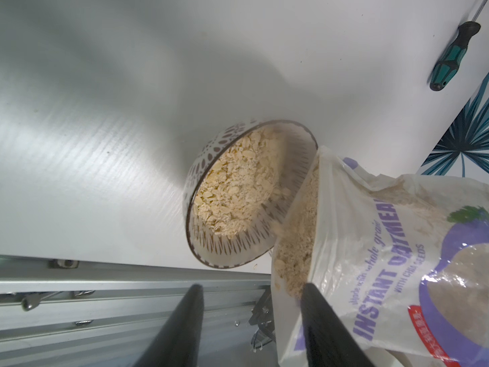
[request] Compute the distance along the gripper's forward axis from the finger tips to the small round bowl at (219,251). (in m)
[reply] It's 0.065 m.
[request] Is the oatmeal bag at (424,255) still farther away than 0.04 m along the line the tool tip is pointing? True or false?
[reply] False
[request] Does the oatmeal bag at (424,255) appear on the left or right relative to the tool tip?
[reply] Right.
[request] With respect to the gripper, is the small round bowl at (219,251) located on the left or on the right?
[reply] Left for the small round bowl at (219,251).
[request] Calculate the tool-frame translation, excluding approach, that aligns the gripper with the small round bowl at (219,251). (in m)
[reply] It's 0.024 m left and 0.047 m down.
